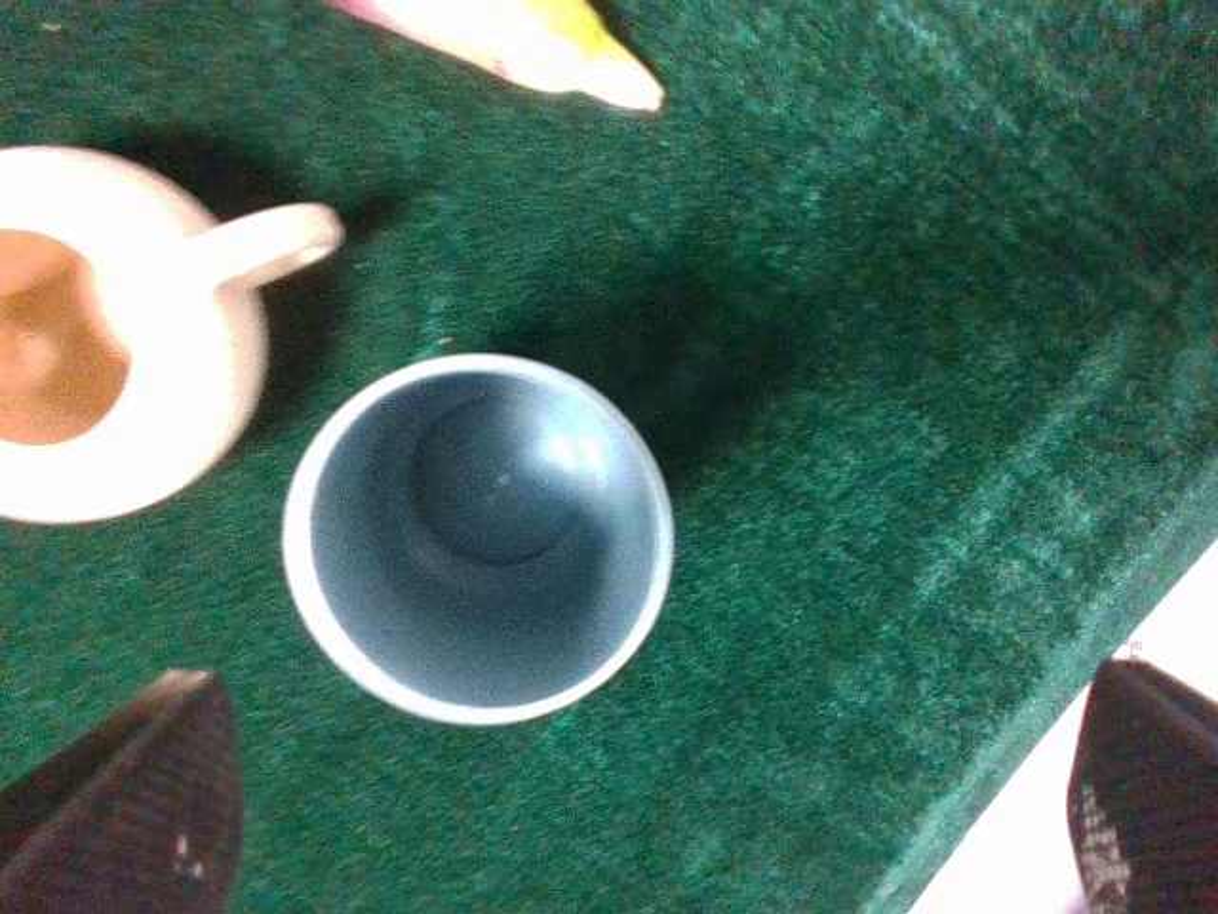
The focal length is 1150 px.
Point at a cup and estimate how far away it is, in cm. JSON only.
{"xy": [480, 513], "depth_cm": 32.0}
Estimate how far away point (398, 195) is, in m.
0.31
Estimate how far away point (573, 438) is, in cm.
31.6
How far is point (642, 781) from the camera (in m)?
0.34
